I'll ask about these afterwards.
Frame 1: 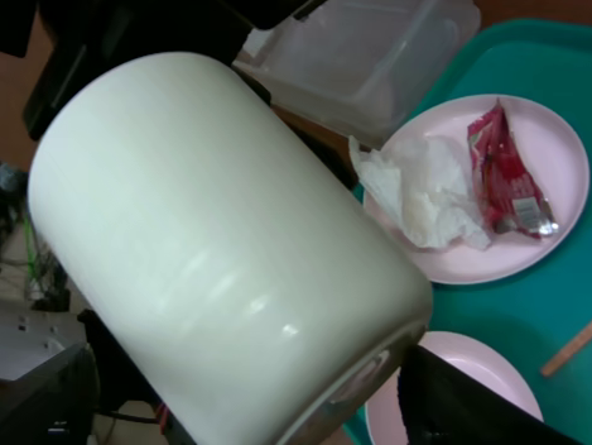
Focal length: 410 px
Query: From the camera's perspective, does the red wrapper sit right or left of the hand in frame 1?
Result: Right
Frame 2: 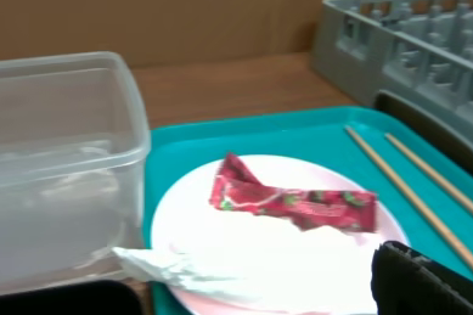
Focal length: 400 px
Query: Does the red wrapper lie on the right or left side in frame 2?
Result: Right
